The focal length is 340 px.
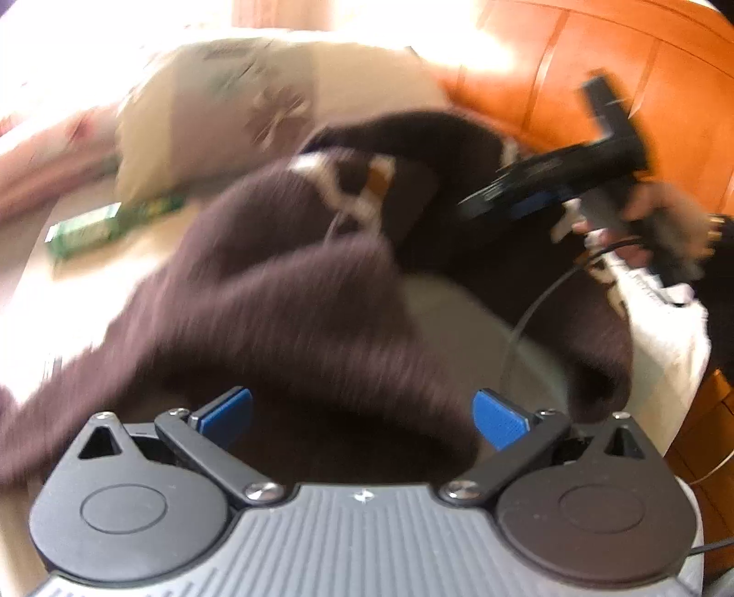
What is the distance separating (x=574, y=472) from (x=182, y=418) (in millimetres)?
107

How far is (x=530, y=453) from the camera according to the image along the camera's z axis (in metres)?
0.074

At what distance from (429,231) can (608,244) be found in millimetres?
187

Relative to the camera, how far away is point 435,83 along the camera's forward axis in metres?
0.575

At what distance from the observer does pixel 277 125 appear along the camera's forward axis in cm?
47.1

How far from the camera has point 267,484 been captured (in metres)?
0.066

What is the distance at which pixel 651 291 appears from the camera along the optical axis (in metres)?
0.392

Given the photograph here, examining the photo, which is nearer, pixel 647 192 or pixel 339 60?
pixel 647 192

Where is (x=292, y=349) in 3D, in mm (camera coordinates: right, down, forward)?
(-34, 19, 164)

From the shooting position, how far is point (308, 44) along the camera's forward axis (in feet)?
1.523

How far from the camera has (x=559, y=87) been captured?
0.576 metres

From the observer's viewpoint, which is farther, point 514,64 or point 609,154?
point 514,64

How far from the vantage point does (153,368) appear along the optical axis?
16.7cm

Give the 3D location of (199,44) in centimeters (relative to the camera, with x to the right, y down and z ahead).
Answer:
(-28.0, -45.2, 40.2)

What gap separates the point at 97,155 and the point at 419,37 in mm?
1031

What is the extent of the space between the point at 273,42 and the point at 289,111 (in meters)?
0.155

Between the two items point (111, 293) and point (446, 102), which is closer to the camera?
point (111, 293)

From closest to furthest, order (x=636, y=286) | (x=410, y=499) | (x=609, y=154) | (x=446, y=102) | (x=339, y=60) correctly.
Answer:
(x=410, y=499)
(x=609, y=154)
(x=636, y=286)
(x=339, y=60)
(x=446, y=102)

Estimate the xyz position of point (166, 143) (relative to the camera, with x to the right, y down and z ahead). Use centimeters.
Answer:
(-30.2, -25.5, 41.8)

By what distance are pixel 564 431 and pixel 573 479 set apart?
2.6 cm

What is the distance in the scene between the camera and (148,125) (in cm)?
40.2

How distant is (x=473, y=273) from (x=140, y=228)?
1.509ft

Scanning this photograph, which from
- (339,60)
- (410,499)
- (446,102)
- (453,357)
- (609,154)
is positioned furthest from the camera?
(446,102)
